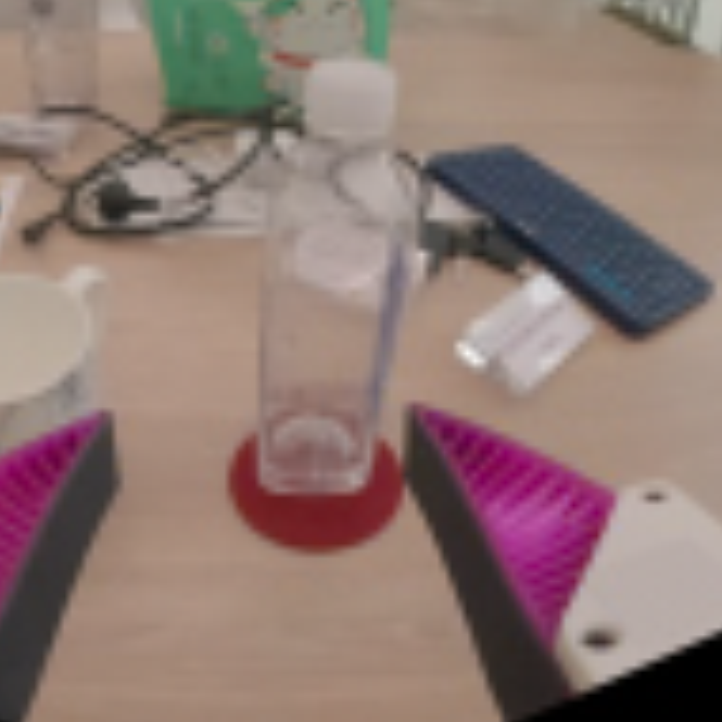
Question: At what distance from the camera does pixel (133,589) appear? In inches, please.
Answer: 11

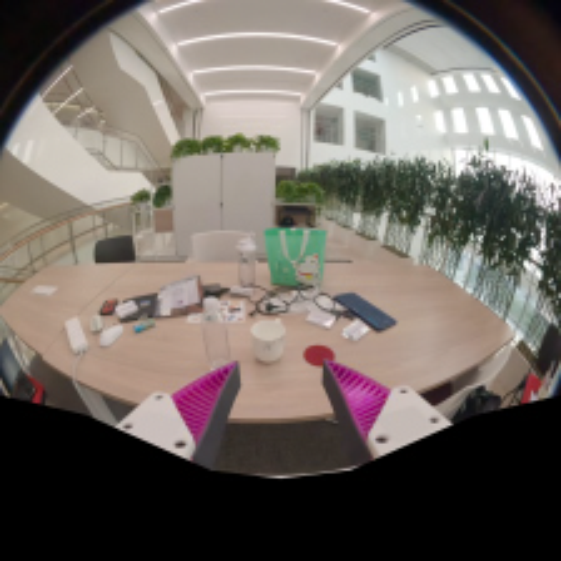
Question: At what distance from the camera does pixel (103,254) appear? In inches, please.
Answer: 58

